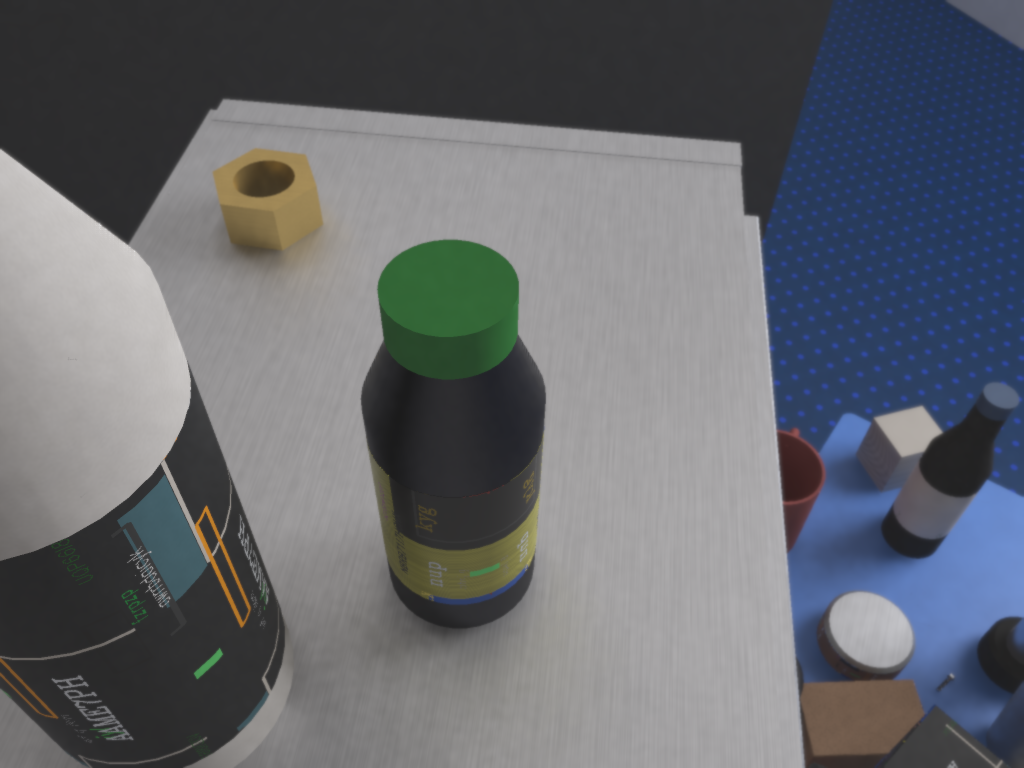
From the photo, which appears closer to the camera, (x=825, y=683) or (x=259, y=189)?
(x=259, y=189)

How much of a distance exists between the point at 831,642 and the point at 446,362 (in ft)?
2.56

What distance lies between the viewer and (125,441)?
148mm

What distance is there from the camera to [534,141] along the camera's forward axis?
42.4 cm

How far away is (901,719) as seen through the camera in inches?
30.06

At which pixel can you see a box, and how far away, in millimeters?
(856, 720), 762 millimeters

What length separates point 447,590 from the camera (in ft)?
0.81

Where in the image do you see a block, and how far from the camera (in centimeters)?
[896,446], 96.7 centimeters

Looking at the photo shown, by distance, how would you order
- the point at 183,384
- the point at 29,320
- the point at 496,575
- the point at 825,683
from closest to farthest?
the point at 29,320
the point at 183,384
the point at 496,575
the point at 825,683

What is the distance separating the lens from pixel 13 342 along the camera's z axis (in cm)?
13.0

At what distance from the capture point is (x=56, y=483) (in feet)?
0.46

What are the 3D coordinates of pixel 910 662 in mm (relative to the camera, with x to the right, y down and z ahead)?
(385, 269, 880)

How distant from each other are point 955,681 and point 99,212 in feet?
3.01

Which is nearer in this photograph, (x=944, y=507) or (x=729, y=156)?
(x=729, y=156)

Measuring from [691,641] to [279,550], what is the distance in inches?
5.01

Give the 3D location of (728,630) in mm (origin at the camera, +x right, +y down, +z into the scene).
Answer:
(63, 72, 267)

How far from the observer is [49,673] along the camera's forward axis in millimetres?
176

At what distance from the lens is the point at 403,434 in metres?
0.20

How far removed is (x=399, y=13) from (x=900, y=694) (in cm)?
73.7
